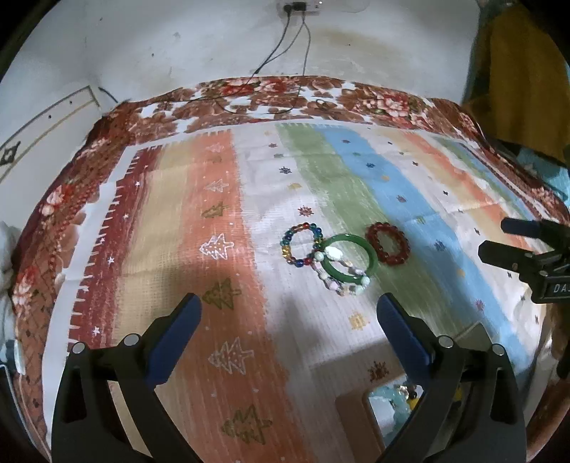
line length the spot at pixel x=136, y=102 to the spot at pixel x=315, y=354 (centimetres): 108
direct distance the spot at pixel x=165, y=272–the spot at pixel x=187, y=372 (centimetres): 13
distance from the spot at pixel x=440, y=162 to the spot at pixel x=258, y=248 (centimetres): 58
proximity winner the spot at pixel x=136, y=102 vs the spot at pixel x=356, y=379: spot at pixel x=356, y=379
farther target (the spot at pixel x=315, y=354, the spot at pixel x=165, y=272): spot at pixel x=165, y=272
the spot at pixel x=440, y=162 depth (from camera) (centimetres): 51
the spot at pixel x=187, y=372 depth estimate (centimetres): 16
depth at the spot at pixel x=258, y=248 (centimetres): 27
